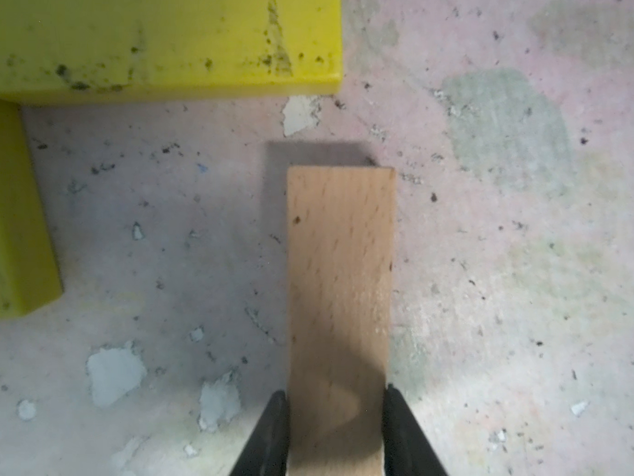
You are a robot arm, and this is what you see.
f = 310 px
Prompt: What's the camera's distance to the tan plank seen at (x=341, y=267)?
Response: 0.08 m.

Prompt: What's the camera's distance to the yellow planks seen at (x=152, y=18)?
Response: 0.07 m.

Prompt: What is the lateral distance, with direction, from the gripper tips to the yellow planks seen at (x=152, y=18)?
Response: Left: 0.04 m.

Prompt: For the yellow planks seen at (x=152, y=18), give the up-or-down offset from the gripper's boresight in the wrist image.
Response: Up: 0.09 m.

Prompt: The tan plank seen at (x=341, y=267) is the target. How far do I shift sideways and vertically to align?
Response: Right: 0.00 m / up: 0.04 m.

